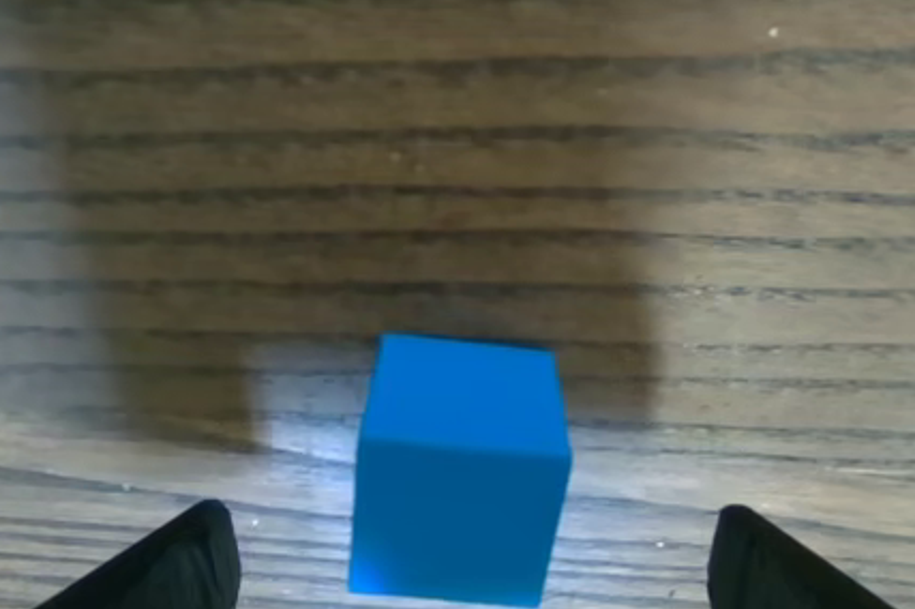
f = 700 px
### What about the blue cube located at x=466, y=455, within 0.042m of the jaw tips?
yes

